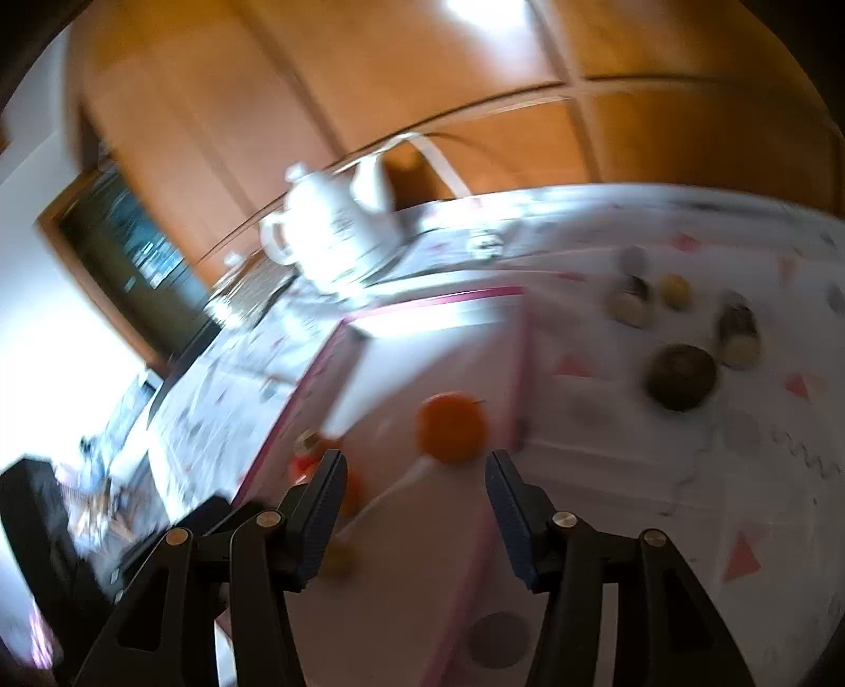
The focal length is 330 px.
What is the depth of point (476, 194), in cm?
41.6
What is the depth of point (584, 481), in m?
0.147
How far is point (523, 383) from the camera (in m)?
0.205
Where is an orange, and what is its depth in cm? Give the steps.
Location: (450, 420)
Edges: (416, 432), (486, 422)
Apparent span = √((486 - 416)² + (432 - 422)²) = 71 px
Physical span ≈ 3.8 cm
Distance = focal length · physical span / apparent span = 330 · 3.8 / 71 = 17.7 cm
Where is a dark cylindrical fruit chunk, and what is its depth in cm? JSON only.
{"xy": [682, 373], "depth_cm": 13.4}
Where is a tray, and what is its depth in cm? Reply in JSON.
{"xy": [388, 623], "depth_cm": 13.2}
